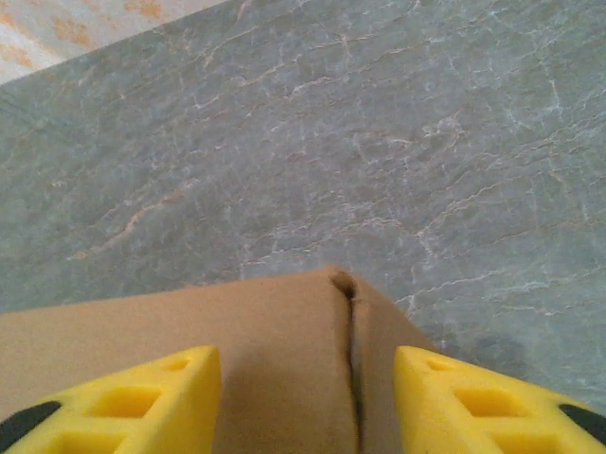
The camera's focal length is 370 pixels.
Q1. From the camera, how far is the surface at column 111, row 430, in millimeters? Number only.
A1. 58

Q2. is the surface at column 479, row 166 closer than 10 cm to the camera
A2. no

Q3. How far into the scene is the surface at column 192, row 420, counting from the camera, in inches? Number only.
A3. 2.9

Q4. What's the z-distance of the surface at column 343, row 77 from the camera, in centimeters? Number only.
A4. 32.4

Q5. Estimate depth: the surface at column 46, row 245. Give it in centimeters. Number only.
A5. 44.0

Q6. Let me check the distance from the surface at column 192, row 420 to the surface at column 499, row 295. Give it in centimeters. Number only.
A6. 20.2

